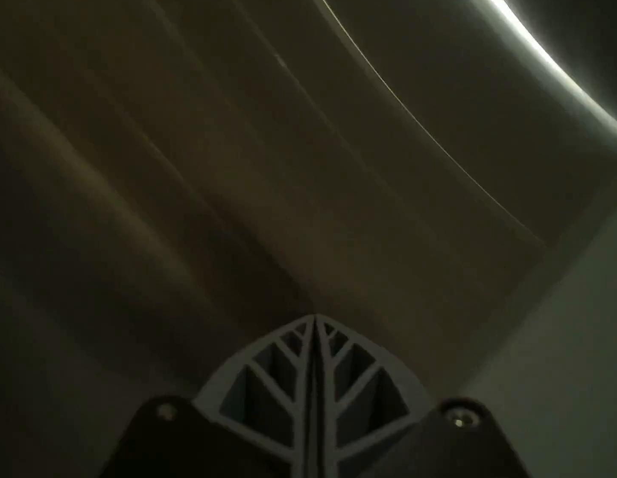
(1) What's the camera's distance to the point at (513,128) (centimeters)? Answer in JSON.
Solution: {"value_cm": 17}
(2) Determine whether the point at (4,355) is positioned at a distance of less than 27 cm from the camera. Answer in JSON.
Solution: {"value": true}
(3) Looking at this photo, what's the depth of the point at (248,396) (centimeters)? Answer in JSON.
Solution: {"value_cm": 9}
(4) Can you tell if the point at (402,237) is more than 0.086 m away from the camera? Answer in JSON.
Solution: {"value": true}
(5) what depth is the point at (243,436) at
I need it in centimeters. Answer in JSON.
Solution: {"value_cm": 7}
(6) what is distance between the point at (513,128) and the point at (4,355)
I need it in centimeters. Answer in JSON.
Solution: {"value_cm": 21}
